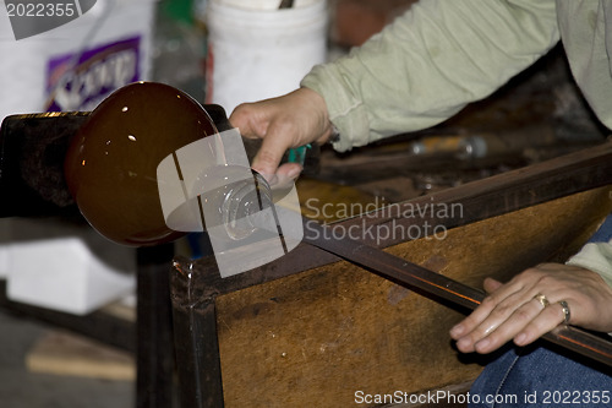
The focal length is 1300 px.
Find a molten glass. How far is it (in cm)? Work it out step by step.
Position in the image: (131, 159)
Edge pixels: (102, 234), (162, 85)
Apparent size = sqrt((162 - 102)^2 + (234 - 85)^2) = 161 px
Physical size: about 15.5 cm
Distance = focal length * physical size / apparent size = 1300 * 15.5 / 161 = 125.2 cm
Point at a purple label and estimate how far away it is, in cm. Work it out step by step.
Position in the image: (91, 75)
Edge pixels: (47, 97), (138, 52)
Apparent size = sqrt((138 - 47)^2 + (97 - 52)^2) = 102 px
Physical size: about 15.3 cm
Distance = focal length * physical size / apparent size = 1300 * 15.3 / 102 = 195.0 cm
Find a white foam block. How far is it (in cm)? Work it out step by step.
Position in the image: (66, 266)
Edge pixels: (9, 255), (135, 279)
Apparent size = sqrt((135 - 9)^2 + (279 - 255)^2) = 128 px
Physical size: about 20.4 cm
Distance = focal length * physical size / apparent size = 1300 * 20.4 / 128 = 207.2 cm
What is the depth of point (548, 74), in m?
2.07
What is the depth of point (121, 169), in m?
1.24
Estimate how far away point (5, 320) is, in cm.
250.8
